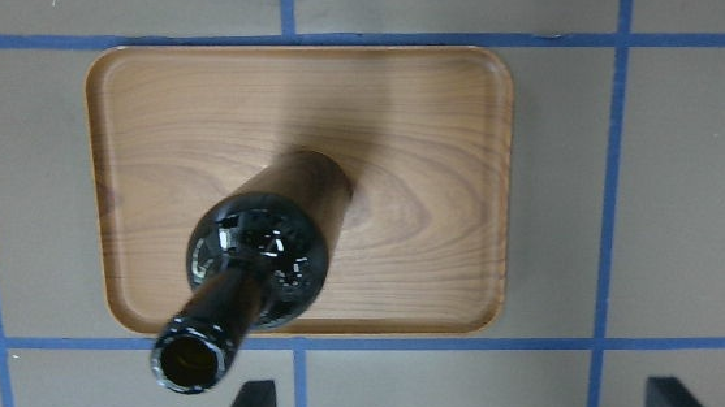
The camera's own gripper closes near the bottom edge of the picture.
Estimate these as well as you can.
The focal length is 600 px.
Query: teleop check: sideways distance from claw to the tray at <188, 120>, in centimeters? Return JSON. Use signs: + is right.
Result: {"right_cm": -18.1}
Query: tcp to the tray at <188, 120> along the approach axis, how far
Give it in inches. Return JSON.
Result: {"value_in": 12.1}
